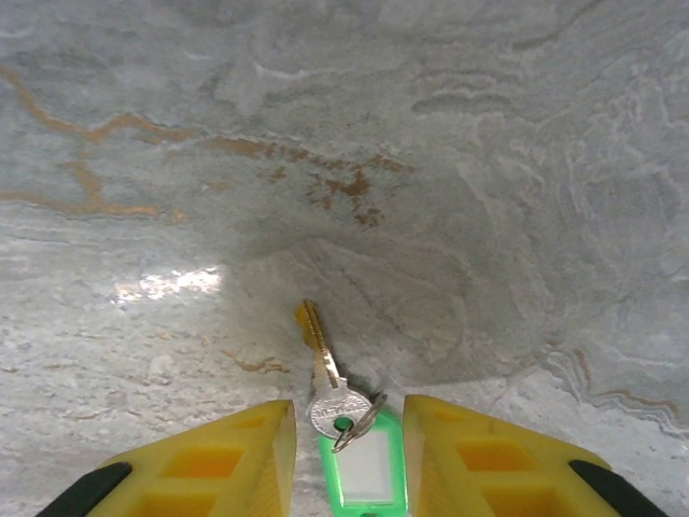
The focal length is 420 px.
Gripper direction (vertical, image) to get away from the green tag located at (366, 474): up.
Vertical direction in the photo, the green tag located at (366, 474) to the silver key located at (325, 372): up.
